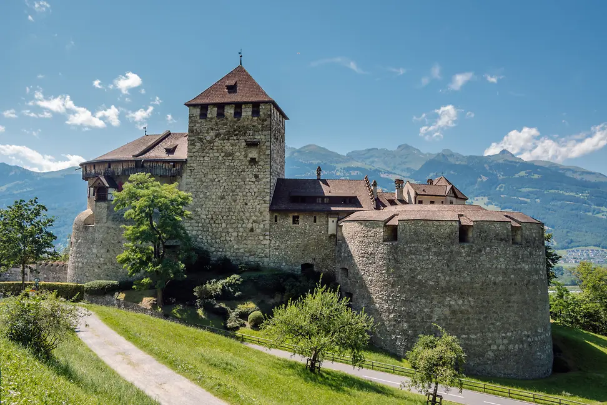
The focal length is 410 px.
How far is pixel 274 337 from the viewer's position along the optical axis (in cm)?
2873

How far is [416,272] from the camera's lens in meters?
32.6

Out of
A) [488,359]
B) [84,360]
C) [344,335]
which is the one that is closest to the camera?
[84,360]

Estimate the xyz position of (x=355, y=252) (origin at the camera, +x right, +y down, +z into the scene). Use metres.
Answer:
(4.63, 4.52, 36.41)

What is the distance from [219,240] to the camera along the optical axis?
42.5 meters

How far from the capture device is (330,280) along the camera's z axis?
4022 cm

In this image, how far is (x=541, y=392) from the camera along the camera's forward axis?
28.9m

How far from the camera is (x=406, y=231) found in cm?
3325

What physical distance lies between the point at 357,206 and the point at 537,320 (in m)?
18.7

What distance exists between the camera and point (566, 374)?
1326 inches

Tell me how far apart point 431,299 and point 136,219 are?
25663 mm

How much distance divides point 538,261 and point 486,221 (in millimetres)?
6229

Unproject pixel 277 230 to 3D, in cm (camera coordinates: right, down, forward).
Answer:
(-268, 287, 4191)

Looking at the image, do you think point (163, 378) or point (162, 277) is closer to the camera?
point (163, 378)

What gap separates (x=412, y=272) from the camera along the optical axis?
32719 millimetres

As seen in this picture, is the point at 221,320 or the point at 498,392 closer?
the point at 498,392

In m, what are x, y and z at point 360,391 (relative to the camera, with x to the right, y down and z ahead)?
(3.30, 11.03, 23.67)

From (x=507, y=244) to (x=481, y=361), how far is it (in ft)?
30.9

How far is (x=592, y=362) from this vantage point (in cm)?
3659

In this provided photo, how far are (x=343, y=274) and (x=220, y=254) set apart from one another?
13206 mm

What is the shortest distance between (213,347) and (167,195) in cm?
1546

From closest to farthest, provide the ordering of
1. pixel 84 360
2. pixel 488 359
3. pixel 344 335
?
pixel 84 360 → pixel 344 335 → pixel 488 359

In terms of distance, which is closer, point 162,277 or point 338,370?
point 338,370
